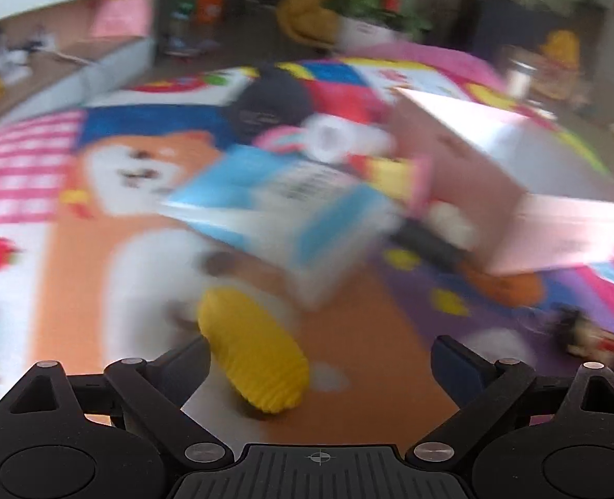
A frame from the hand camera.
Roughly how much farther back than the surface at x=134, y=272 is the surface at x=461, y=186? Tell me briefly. Something like 75 millimetres.
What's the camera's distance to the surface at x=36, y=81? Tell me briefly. Roughly 1142 millimetres.
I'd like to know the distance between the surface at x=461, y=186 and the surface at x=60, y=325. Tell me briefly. roughly 279 millimetres
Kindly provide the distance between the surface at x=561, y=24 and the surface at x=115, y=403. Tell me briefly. Just about 2883 millimetres.
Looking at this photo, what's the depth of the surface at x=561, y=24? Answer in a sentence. The depth is 1830 millimetres.
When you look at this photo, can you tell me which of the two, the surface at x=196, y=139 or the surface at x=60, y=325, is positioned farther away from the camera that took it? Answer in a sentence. The surface at x=196, y=139 lies farther out.
